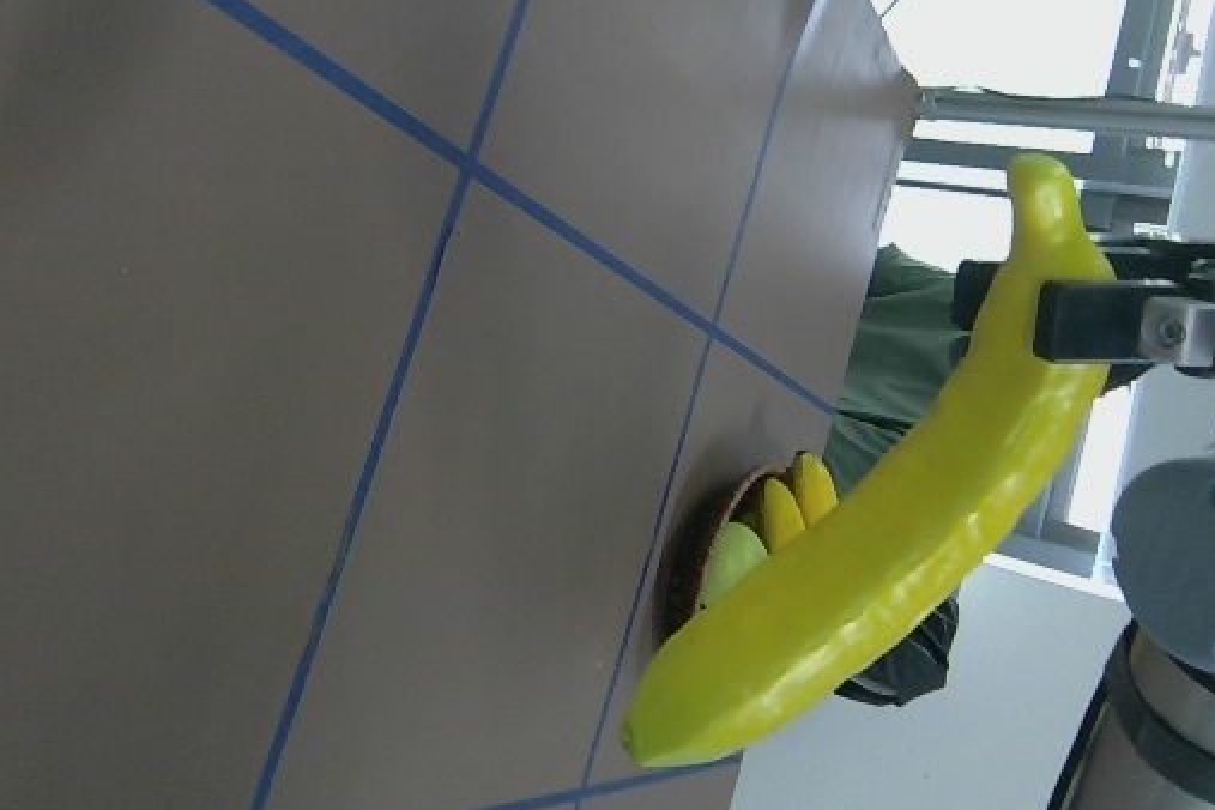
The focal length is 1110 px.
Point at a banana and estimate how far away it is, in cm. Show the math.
Pixel: (827, 602)
Edges: (714, 757), (1089, 242)
Apparent size = sqrt((1089 - 714)^2 + (757 - 242)^2) = 637 px
Actual size ≈ 16.7 cm
Depth = focal length * actual size / apparent size = 1110 * 16.7 / 637 = 29.1 cm
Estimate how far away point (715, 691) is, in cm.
28.8
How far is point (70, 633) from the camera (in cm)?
46.8
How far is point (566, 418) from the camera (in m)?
0.777
